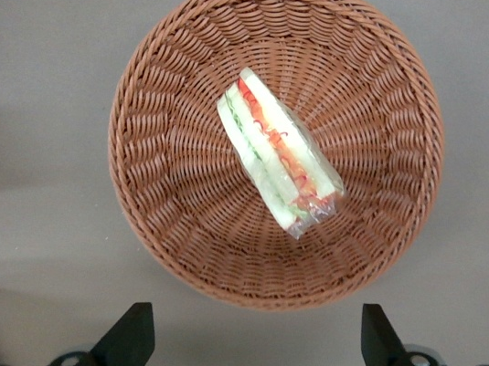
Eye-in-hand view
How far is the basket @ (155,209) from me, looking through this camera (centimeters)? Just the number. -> 34.1
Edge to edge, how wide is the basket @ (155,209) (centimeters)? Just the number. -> 28.8
